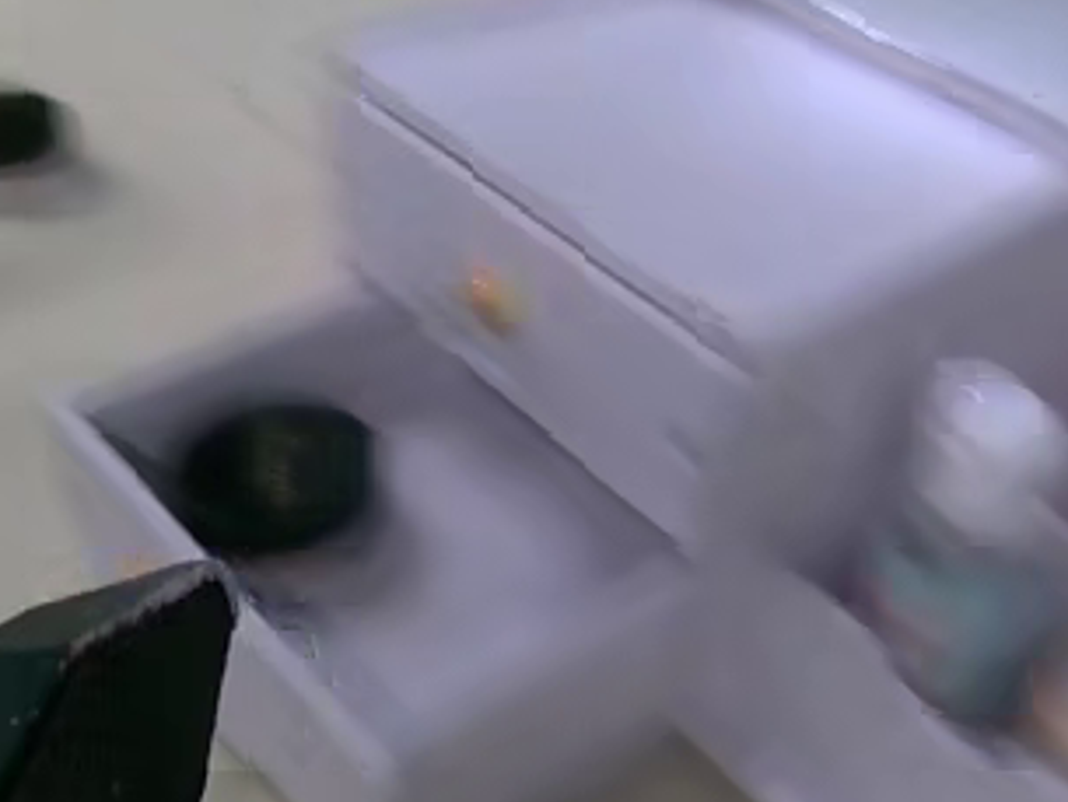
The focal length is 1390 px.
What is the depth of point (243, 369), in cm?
36.6
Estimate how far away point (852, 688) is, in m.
0.297
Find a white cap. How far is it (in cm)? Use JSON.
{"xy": [999, 453], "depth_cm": 26.4}
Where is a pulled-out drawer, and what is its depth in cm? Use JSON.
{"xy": [526, 674], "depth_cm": 28.4}
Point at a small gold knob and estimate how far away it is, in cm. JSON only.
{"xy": [488, 295], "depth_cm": 33.1}
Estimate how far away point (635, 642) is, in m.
0.310
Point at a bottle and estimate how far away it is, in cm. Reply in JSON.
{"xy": [978, 562], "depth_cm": 27.5}
